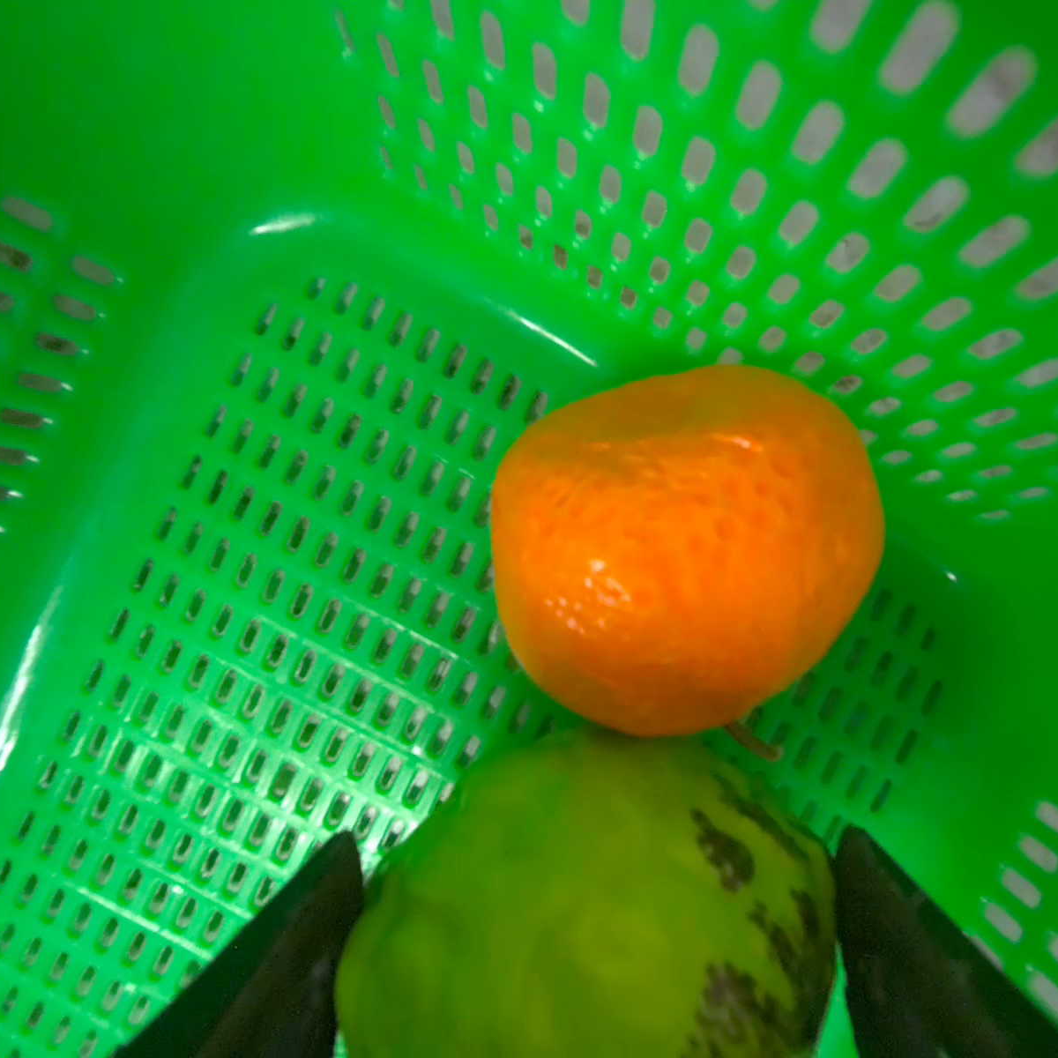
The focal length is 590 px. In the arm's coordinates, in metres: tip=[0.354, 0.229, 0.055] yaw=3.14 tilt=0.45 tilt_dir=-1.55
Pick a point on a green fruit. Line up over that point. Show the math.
Green fruit: at (587, 909)
Spot straight below the gripper: (602, 863)
Gap right in the image ≈ -0.002 m
Gap up in the image ≈ 0.008 m, ignoring height (the point only appears below the landing spot because of the viewpoint)
Image right, in the arm's axes = (cos(yaw), sin(yaw)) = (cos(3.14), sin(3.14)) = (-1.000, 0.002)
Image up, in the arm's axes = (-sin(yaw), cos(yaw)) = (-0.002, -1.000)
Move = gap right × image right + gap up × image up = -0.002 × (-1.000, 0.002) + 0.008 × (-0.002, -1.000) = (0.002, -0.008) m
Target = tip + move = (0.354, 0.229) + (0.002, -0.008) = (0.356, 0.221) m
Length of the move = √(0.002² + (-0.008)²) = 0.008 m
Lined up already (within 0.02 m)? 0.008 < 0.02, so yes
